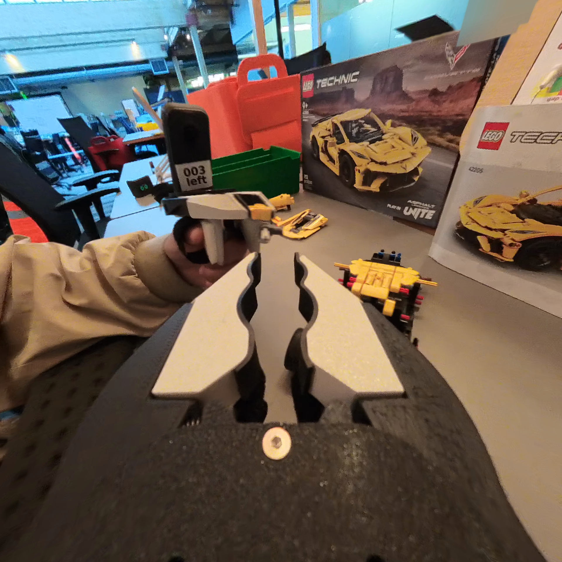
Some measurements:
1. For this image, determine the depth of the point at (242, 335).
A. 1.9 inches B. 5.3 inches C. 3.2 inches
C
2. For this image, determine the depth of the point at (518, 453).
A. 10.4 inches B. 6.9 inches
B
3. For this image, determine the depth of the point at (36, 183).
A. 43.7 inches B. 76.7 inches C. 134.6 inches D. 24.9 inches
A
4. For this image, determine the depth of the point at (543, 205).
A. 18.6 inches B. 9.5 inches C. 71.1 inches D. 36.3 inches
B
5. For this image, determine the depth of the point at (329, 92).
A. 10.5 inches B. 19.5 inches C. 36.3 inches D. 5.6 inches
B
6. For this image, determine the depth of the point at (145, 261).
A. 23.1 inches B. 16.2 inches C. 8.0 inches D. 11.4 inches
D
